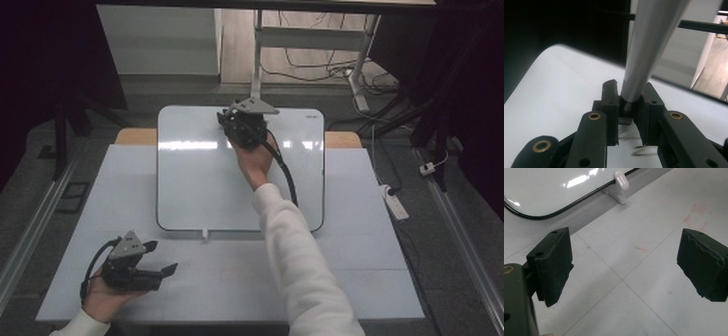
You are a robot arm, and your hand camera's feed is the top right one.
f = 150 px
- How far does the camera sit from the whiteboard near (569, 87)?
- The camera depth at the whiteboard near (569, 87) is 0.16 m.
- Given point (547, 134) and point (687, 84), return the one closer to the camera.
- Of point (547, 134) and point (687, 84), the lower depth value goes to point (547, 134).
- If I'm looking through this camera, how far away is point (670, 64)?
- Looking through the camera, point (670, 64) is about 1.48 m away.
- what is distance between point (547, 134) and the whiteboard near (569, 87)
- The distance from point (547, 134) to the whiteboard near (569, 87) is 0.05 m.
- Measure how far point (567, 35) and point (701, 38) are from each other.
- A straight line from point (567, 35) to point (701, 38) would be 1.04 m long.
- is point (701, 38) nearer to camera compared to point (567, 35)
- No
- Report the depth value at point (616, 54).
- The distance from the camera to point (616, 54) is 1.53 m.
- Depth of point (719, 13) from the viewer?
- Measured from the camera, point (719, 13) is 1.17 m away.
